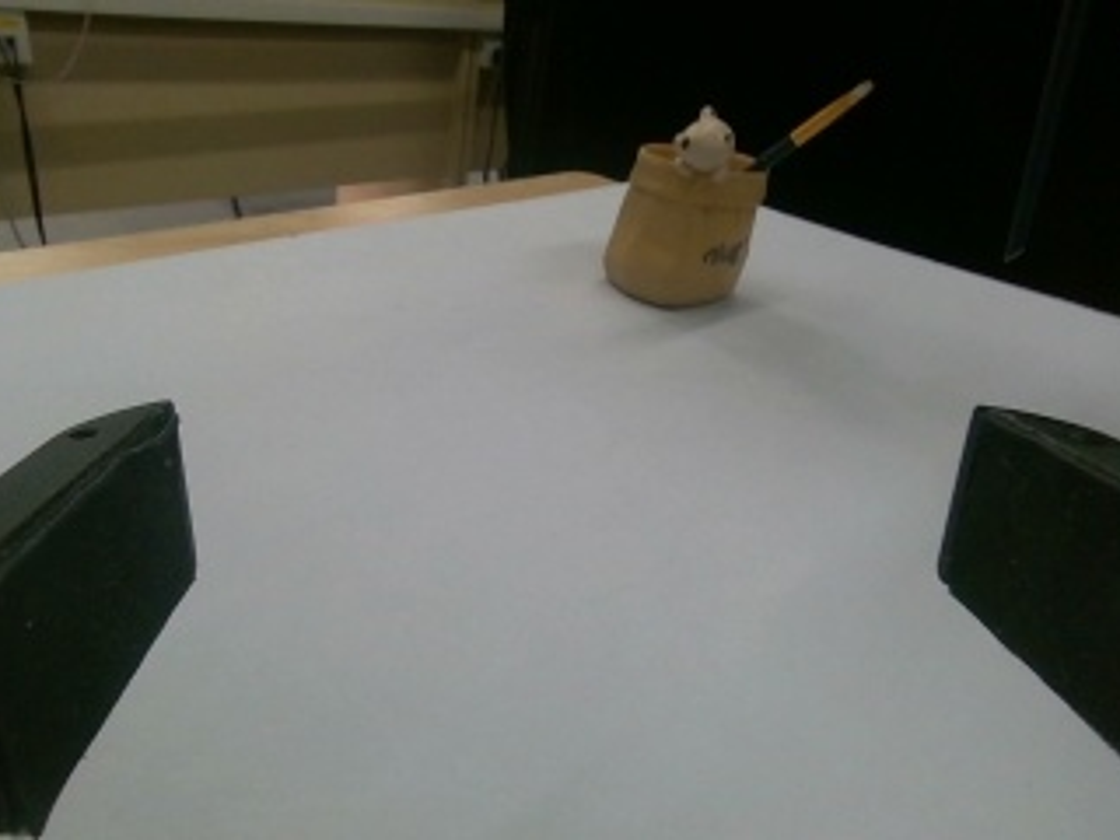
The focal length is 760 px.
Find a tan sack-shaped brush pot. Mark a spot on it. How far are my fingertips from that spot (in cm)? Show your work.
Where the fingertips would meet: at (553, 433), depth ~ 11.2 cm
Tan sack-shaped brush pot: at (684, 222), depth ~ 41.1 cm
Forward = object depth - fingertip depth = 41.1 - 11.2 = 29.9 cm
Right of the fingertips ~ 9.7 cm
Down from the fingertips ~ -10.9 cm
Distance = sqrt(forward**2 + right**2 + down**2) = sqrt(29.9**2 + 9.7**2 + (-10.9)**2) = 33.3 cm
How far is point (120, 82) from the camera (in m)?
1.43
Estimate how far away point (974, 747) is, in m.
0.20
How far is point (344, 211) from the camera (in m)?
0.59
